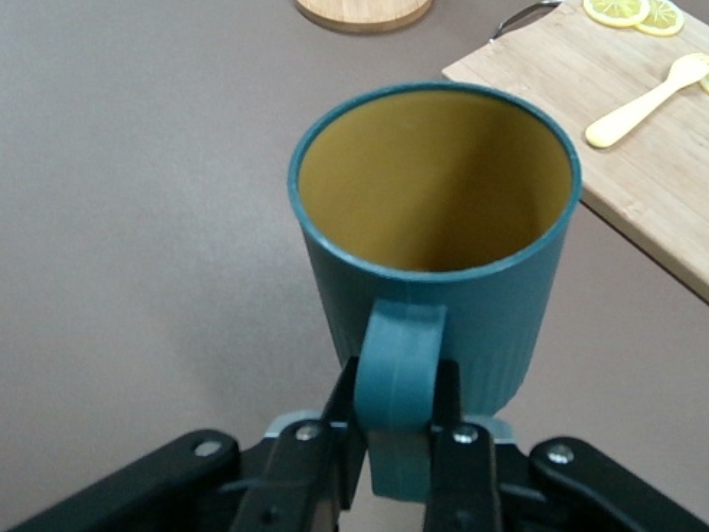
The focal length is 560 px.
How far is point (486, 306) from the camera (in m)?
0.13
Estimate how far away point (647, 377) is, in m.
0.33
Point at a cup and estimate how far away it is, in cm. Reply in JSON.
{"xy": [436, 190], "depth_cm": 19.4}
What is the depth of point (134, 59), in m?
0.46
